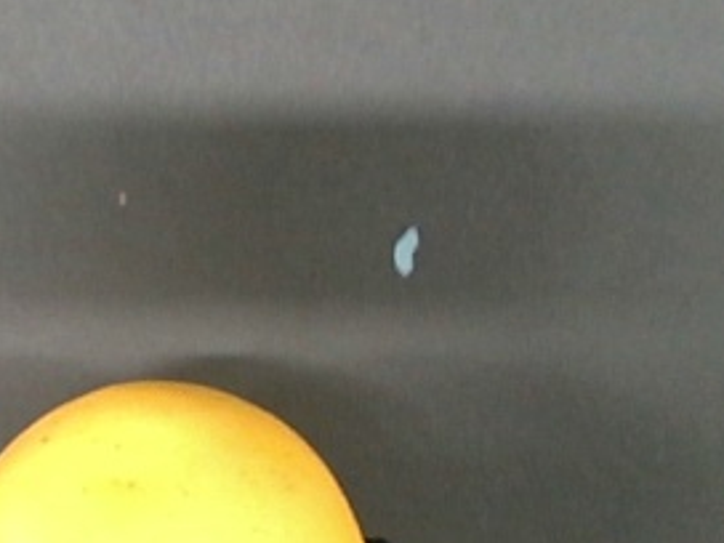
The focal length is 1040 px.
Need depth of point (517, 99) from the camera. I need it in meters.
Approximately 0.15 meters.

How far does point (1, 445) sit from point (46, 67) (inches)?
I'd say 2 inches.

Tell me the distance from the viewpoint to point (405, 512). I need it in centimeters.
Close to 17 centimeters.

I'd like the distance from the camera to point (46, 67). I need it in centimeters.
The camera is 14 centimeters from point (46, 67).

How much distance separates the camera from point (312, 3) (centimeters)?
Approximately 15 centimeters.

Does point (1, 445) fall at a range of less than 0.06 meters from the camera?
No.

